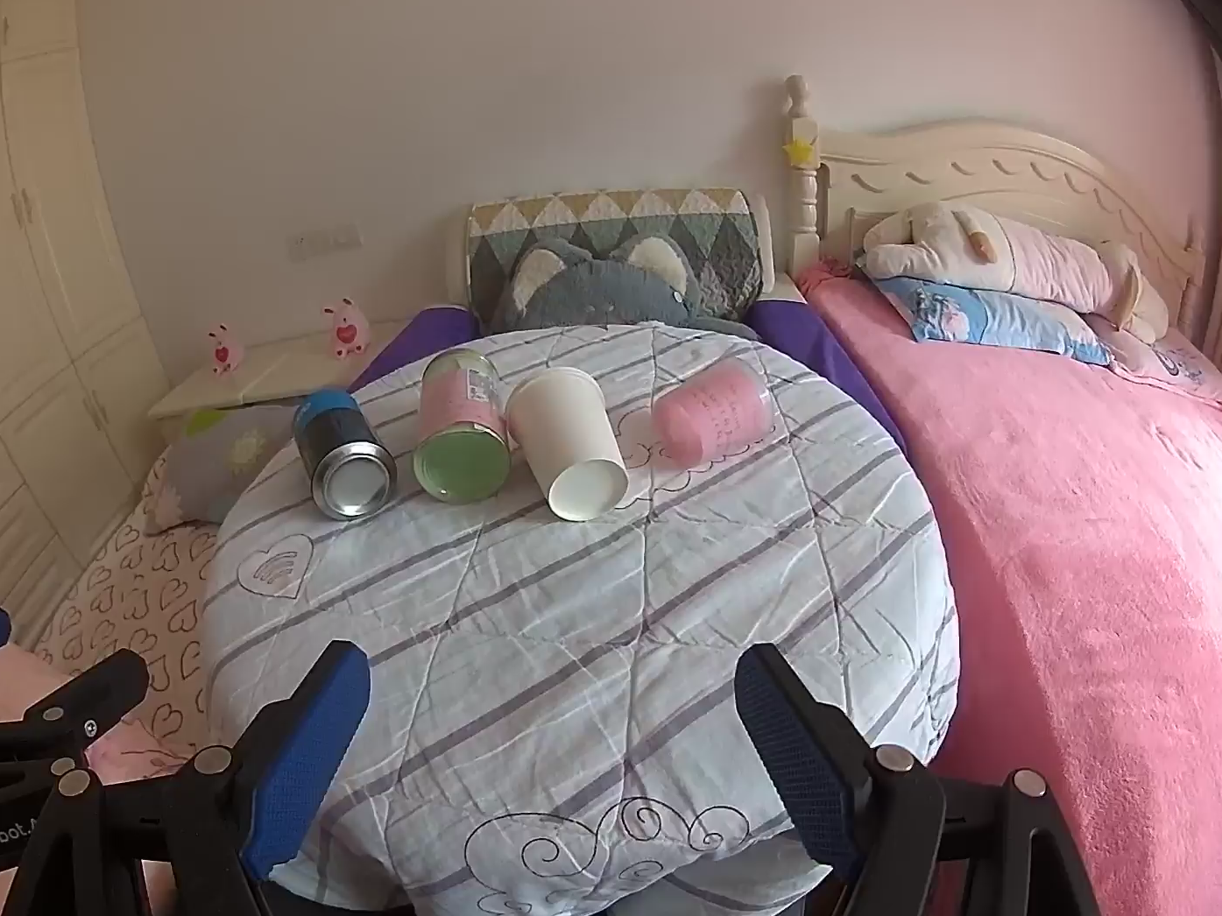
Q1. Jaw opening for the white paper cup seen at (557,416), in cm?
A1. 5.9 cm

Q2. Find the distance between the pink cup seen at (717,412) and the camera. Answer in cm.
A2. 35.0 cm

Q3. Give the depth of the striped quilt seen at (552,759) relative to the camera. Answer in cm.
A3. 22.6 cm

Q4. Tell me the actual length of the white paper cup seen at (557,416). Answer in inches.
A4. 4.2 in

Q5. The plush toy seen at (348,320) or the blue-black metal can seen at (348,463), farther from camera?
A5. the plush toy

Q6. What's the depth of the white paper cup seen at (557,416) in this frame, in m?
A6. 0.351 m

